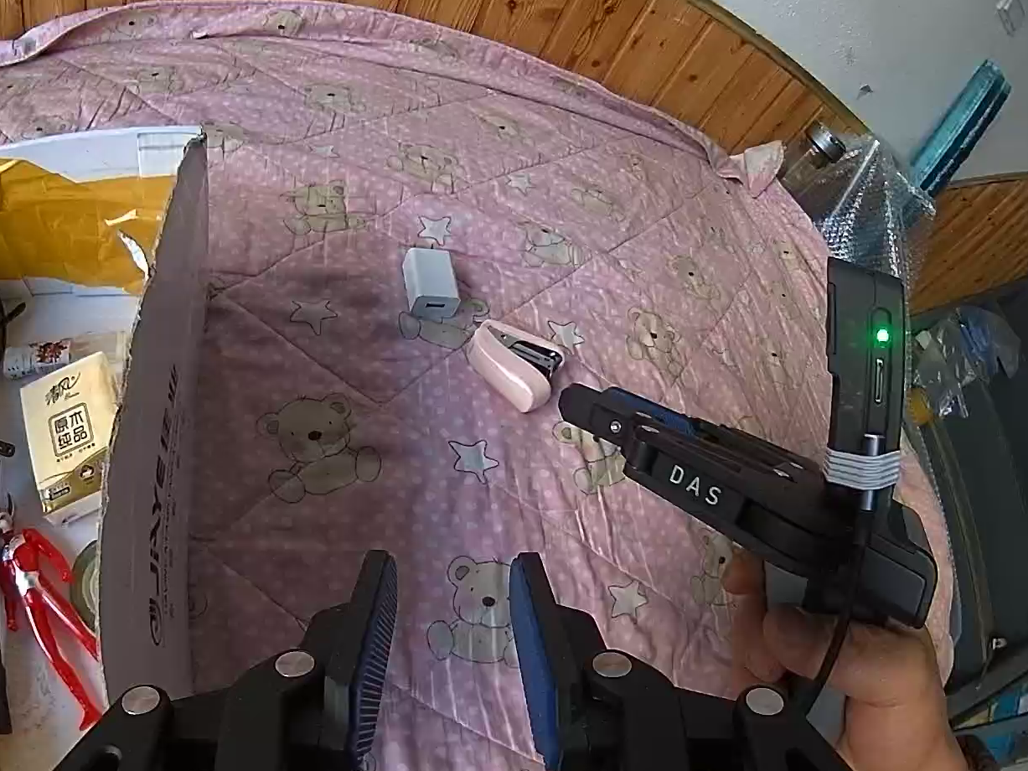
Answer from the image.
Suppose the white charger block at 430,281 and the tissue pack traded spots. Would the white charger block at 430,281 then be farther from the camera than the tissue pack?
no
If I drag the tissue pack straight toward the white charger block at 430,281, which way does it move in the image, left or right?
right
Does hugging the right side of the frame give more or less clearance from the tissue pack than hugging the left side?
more
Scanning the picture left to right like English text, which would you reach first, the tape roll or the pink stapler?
the tape roll
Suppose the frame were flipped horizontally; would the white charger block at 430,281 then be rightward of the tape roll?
no
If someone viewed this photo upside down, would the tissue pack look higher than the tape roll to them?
no
